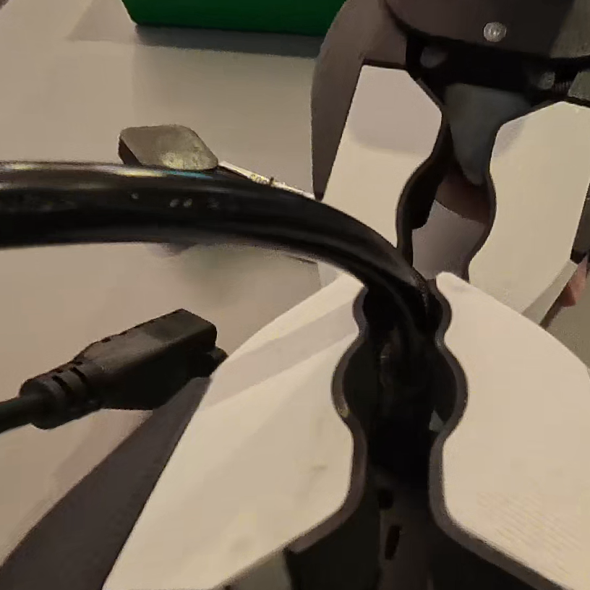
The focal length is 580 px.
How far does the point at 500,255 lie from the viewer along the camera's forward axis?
140mm

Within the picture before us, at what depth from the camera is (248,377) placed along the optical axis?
0.099 m

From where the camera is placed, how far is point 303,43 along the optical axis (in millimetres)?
382

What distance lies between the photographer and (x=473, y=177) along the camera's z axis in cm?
18.7

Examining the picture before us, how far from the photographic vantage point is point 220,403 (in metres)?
0.093

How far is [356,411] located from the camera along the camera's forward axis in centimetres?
10.0

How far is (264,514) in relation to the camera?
0.242 ft
